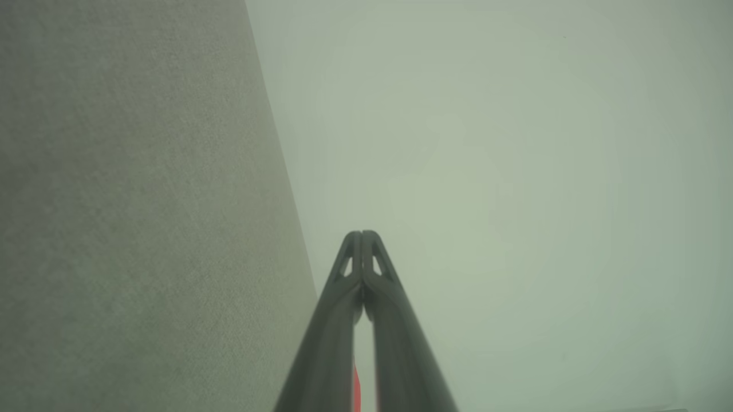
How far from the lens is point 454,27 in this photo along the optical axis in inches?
19.47

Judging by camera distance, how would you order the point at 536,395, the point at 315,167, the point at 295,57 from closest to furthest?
the point at 295,57, the point at 315,167, the point at 536,395

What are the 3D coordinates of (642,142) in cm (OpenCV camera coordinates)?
(56.1, -15.8, 54.7)

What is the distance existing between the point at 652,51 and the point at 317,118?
65.2cm

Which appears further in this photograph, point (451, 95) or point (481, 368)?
point (481, 368)

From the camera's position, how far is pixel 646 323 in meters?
0.712

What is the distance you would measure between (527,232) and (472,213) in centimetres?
14.1

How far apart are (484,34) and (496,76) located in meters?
0.077

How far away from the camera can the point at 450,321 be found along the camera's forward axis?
28.53 inches

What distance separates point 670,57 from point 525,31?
0.276 meters

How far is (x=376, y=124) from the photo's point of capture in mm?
621

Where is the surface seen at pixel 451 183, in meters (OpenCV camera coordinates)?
(0.196, -0.082, 0.652)

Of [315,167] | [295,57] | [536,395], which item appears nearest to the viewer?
[295,57]

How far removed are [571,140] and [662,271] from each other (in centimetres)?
43.6

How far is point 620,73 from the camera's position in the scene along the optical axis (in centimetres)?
49.9

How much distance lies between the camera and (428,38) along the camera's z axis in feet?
1.713

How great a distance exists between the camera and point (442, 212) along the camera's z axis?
2.163ft

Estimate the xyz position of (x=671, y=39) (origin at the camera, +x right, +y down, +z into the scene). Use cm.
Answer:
(55.1, -32.8, 46.5)

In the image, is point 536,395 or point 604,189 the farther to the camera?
point 536,395

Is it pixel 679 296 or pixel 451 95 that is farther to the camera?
pixel 679 296

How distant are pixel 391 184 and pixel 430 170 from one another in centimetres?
9.6

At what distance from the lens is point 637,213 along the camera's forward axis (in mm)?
607

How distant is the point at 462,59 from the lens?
517 mm
